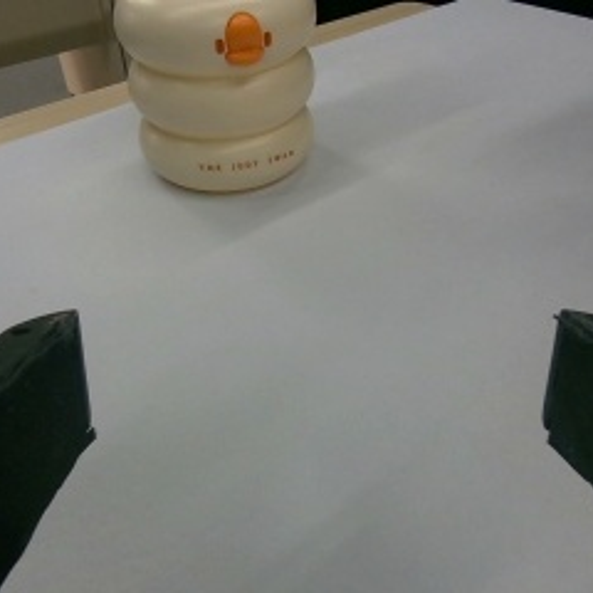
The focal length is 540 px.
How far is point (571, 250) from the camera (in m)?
0.263
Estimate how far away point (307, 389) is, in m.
0.208
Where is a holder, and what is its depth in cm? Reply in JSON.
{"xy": [228, 100], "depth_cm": 26.4}
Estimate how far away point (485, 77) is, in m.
0.420
